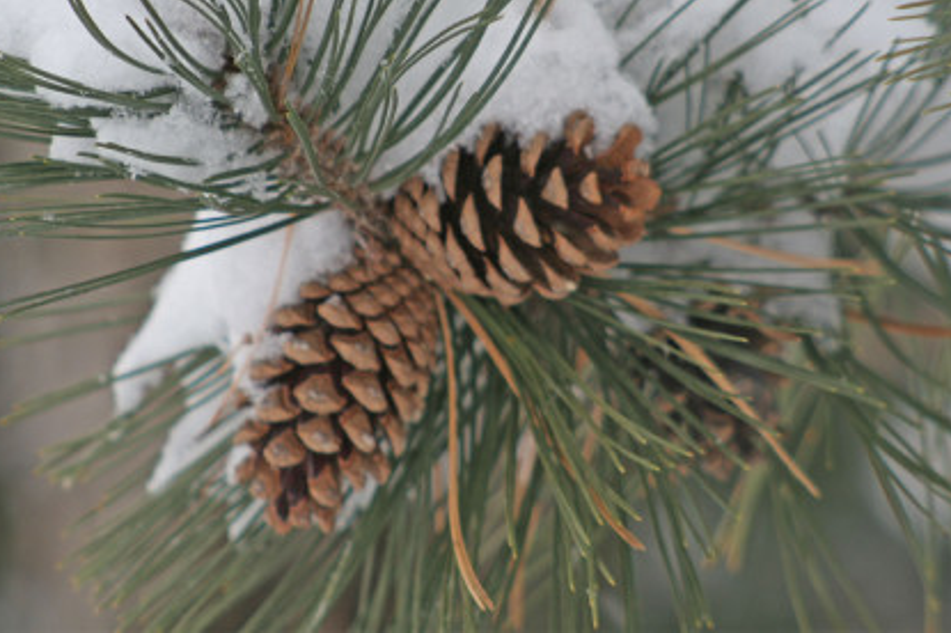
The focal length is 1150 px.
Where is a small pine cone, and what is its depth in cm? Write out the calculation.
Pixel: (338, 388)
Edges: (273, 526), (399, 258)
Span in the image = sqrt((399 - 273)**2 + (526 - 258)**2) = 296 px
Real span ~ 7.9 cm
Distance = focal length * real span / span in the image = 1150 * 7.9 / 296 = 30.7 cm
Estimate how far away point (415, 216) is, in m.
0.305
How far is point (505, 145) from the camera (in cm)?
30.1
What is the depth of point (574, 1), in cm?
30.8
